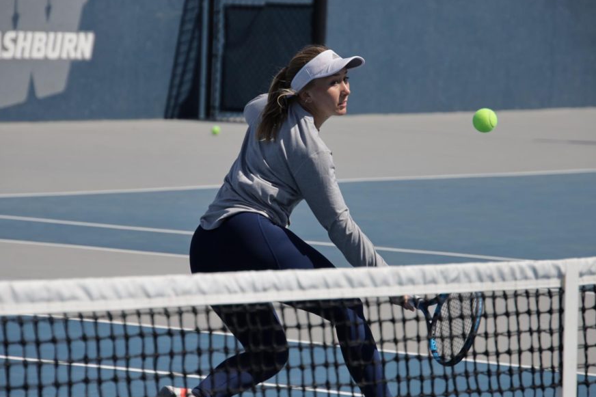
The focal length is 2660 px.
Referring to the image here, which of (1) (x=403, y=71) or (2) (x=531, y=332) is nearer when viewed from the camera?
(2) (x=531, y=332)

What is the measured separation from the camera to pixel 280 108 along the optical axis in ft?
29.8

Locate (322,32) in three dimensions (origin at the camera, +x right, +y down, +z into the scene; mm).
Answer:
(360, -2461, 39436)

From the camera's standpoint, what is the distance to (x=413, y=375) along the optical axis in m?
11.8

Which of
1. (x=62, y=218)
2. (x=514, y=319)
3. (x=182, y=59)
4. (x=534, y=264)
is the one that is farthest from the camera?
(x=182, y=59)

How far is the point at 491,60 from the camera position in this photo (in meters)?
43.5

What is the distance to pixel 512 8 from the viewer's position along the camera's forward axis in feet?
143

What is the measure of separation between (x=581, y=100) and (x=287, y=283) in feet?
128

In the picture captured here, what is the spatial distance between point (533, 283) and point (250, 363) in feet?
3.90

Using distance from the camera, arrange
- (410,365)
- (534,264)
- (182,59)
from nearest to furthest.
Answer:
(534,264), (410,365), (182,59)

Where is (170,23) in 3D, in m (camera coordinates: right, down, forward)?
(-1.81, -2.49, 37.84)

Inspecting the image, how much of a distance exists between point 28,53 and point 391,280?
27192 mm

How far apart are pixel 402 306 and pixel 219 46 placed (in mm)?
29947

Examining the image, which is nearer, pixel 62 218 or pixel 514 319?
pixel 514 319

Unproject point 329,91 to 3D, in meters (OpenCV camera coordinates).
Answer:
(0.11, -0.37, 9.23)

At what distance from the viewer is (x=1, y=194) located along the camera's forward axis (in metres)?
23.0

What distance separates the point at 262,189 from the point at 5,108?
26038 millimetres

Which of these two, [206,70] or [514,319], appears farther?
[206,70]

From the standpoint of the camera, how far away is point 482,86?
143ft

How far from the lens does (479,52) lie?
142 ft

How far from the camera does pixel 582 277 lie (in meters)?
8.43

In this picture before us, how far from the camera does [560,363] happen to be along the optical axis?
8540 mm

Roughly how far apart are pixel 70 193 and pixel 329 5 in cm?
1664
